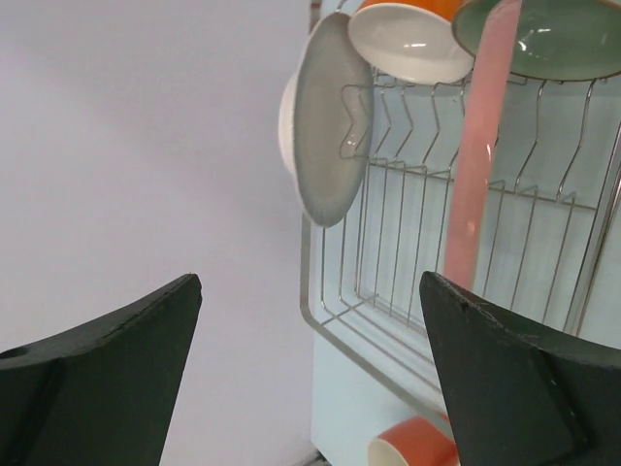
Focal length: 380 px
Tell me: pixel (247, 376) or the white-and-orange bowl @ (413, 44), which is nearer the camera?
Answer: the white-and-orange bowl @ (413, 44)
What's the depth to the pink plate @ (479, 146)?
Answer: 196mm
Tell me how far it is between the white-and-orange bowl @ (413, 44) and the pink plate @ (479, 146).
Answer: 203mm
